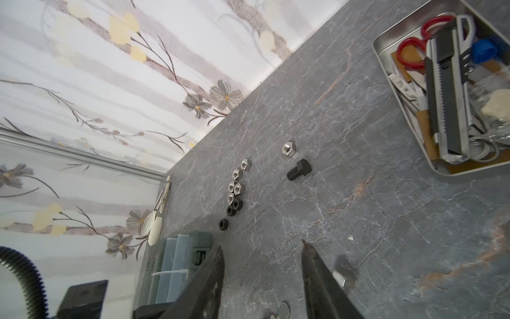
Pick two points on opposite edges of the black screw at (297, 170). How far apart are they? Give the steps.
Physical span ≈ 4.3 cm
Edges: (287, 177), (309, 163)
Span in the image = √((309 - 287)² + (177 - 163)²) = 26 px
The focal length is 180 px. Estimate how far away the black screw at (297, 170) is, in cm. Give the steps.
Distance from the camera = focal length · physical span / span in the image = 180 · 4.3 / 26 = 29.8 cm
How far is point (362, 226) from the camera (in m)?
0.222
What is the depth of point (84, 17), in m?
0.396
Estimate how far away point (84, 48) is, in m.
0.444
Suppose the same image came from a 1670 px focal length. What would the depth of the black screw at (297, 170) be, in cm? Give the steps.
Distance from the camera = focal length · physical span / span in the image = 1670 · 4.3 / 26 = 276.2 cm
